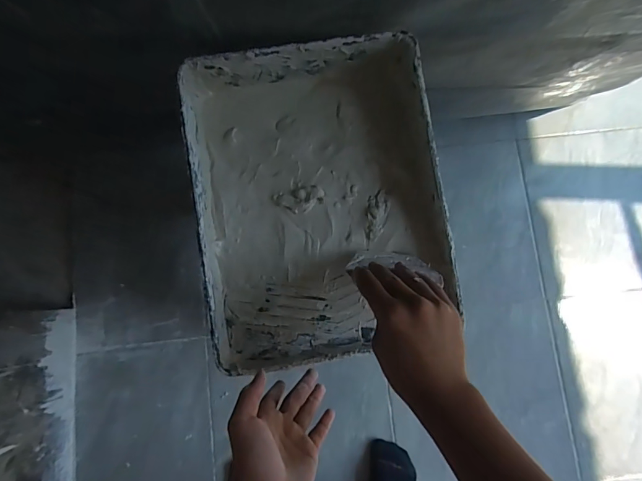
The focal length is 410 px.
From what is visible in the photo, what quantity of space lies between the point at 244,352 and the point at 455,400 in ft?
0.79

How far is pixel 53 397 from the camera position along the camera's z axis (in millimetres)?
838

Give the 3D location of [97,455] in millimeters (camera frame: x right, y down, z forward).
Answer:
(-489, 471, 888)

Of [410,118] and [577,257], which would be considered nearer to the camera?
[410,118]

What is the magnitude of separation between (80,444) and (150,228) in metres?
0.49

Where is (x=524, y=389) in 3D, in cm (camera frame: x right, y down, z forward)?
(44.9, 32.9, 89.3)

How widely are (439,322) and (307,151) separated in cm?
26.6

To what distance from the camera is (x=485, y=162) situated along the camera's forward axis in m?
0.98

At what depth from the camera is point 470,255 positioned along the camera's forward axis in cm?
94.4

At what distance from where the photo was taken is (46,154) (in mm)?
823

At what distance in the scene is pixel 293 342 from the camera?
46.1 cm

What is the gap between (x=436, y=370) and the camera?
0.32 meters

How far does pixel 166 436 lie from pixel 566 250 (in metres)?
1.01

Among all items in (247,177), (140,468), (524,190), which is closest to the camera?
(247,177)

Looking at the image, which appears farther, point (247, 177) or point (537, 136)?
point (537, 136)

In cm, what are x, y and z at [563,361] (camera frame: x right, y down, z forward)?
(54.8, 27.5, 91.8)

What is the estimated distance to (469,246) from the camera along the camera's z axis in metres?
0.95

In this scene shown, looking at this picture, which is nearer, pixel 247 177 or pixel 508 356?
pixel 247 177

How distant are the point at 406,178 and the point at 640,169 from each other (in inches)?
32.02

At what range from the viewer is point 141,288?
3.054 ft

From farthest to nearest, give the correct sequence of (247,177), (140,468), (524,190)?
(524,190) → (140,468) → (247,177)

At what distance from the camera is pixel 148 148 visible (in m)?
0.84

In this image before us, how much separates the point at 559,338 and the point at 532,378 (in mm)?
114
